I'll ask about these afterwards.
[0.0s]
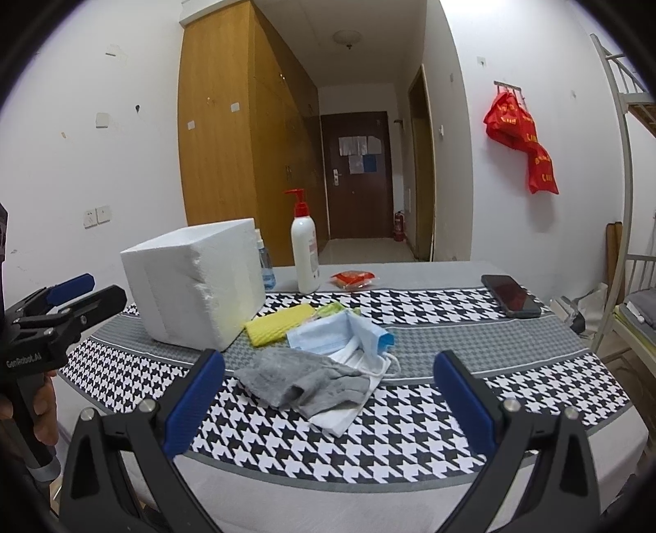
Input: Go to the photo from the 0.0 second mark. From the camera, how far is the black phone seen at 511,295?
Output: 37.1 centimetres.
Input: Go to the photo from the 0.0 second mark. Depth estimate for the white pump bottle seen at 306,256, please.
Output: 46.1 centimetres.
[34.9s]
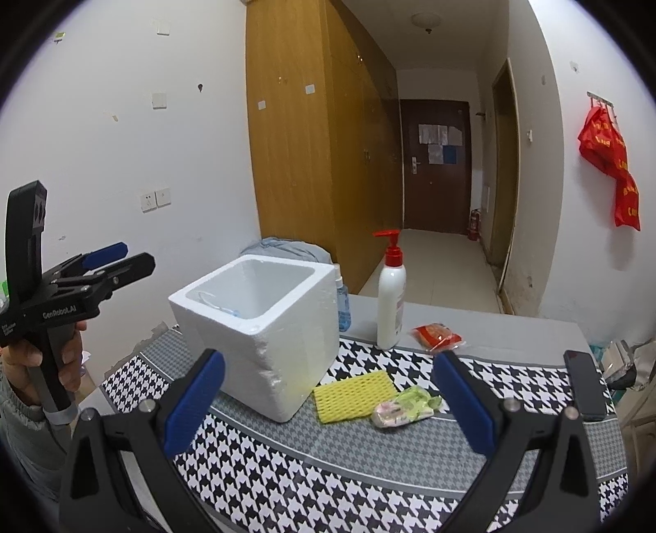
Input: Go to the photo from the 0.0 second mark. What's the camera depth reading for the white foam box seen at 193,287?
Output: 28.4 centimetres.
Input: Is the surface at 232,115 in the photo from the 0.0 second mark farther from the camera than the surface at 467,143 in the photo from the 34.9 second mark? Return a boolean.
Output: False
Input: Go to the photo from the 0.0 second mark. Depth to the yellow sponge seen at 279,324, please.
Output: 36.1 centimetres.
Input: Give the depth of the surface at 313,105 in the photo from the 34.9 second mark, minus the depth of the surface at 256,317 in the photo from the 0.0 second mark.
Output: 77.5 centimetres.
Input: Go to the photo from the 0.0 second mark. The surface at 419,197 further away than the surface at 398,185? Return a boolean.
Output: False
